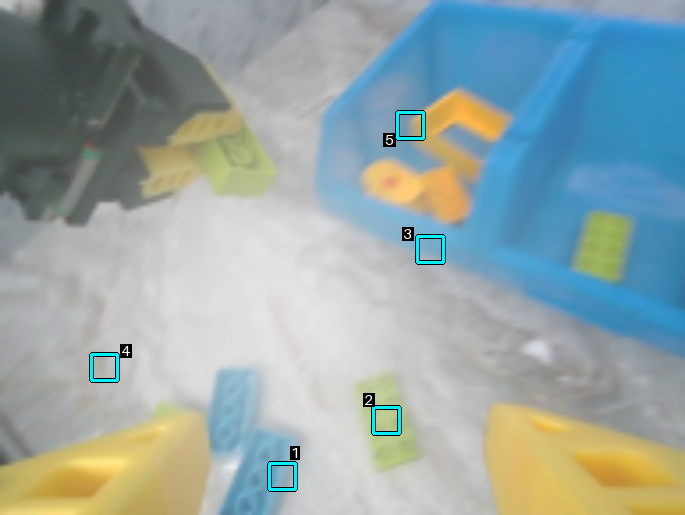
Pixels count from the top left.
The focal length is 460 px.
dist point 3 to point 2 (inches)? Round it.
The distance separating point 3 and point 2 is roughly 5 in.
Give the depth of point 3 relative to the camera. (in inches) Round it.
The estimated depth of point 3 from the camera is 15 in.
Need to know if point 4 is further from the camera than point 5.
no
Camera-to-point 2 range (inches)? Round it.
The distance between the lens and point 2 is 13 in.
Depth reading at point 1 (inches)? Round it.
The range from the camera to point 1 is 12 in.
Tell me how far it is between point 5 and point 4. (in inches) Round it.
Between point 5 and point 4, the distance is 15 in.
